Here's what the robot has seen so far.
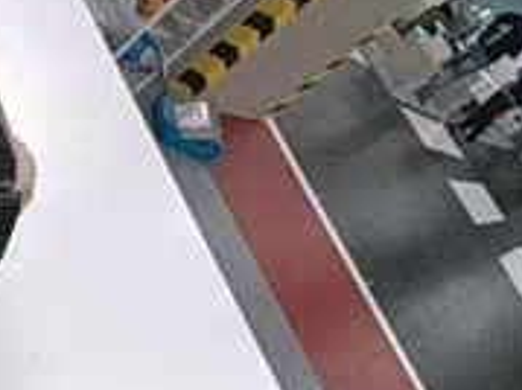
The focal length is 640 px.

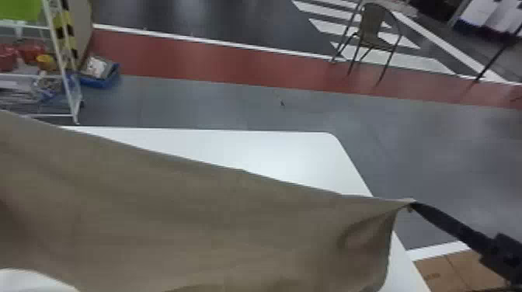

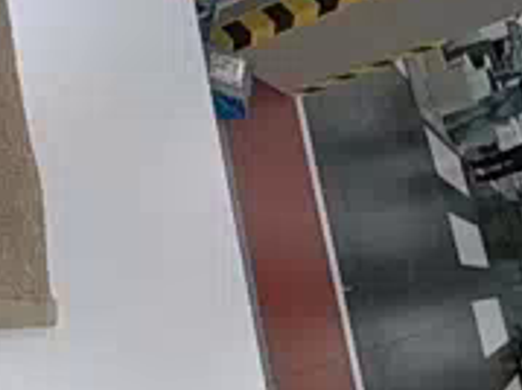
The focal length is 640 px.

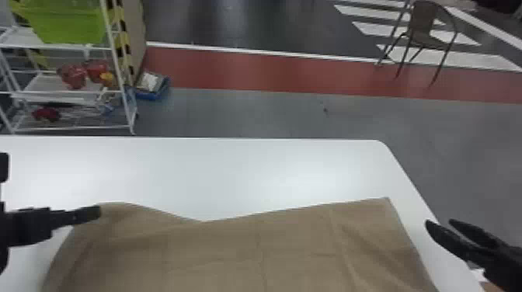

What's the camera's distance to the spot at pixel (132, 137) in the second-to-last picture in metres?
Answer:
0.48 metres
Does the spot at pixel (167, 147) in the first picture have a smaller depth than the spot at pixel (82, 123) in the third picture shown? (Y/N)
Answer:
N
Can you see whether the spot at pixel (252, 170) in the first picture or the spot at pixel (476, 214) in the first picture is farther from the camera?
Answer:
The spot at pixel (476, 214) in the first picture
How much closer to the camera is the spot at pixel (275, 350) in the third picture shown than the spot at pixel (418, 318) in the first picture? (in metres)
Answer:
1.27 metres
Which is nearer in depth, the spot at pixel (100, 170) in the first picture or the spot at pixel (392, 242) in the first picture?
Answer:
The spot at pixel (100, 170) in the first picture
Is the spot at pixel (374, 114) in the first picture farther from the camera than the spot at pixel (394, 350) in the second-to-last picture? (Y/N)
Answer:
Y
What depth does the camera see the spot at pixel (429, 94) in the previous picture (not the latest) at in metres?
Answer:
7.07 metres
